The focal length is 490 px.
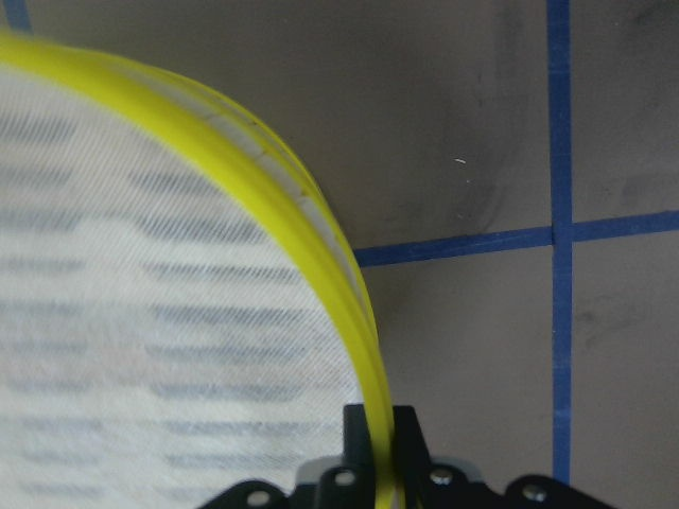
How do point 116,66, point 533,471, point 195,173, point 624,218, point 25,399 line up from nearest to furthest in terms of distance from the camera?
point 116,66 < point 195,173 < point 25,399 < point 624,218 < point 533,471

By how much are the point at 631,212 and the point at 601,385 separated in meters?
0.096

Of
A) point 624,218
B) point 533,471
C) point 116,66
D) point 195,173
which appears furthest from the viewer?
point 533,471

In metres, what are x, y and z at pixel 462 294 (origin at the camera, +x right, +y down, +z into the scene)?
(0.060, 0.022, 0.253)

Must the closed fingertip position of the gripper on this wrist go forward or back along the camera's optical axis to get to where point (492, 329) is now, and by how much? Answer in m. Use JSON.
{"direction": "forward", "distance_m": 0.098}

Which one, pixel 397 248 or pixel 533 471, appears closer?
pixel 397 248

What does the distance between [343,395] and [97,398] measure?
0.274ft

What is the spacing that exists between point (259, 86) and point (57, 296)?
126mm

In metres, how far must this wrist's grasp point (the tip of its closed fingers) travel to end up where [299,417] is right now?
0.027

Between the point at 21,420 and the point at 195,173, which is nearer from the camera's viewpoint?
the point at 195,173

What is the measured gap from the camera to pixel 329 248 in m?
0.128

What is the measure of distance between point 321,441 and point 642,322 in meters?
0.187

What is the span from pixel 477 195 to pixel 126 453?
18.4 centimetres

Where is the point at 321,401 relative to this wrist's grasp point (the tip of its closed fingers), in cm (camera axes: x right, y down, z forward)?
(-1.9, -1.1, 0.2)

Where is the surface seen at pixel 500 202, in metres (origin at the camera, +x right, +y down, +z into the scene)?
(0.075, -0.024, 0.239)

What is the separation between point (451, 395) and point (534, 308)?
0.065 metres

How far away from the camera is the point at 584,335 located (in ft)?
0.846

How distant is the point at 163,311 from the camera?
15.6 cm

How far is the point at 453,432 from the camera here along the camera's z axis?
275 millimetres

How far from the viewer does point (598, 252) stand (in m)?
0.245

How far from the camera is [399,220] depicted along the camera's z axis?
0.796 ft

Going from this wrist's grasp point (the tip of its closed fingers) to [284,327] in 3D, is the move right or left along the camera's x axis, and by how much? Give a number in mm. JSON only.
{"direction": "left", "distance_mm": 30}

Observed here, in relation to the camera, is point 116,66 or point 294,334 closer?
point 116,66

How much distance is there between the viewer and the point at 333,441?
0.549 feet

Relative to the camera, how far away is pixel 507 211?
0.789 ft

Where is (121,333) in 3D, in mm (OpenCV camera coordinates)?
(-73, 27, 159)

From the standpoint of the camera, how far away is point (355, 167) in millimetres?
236
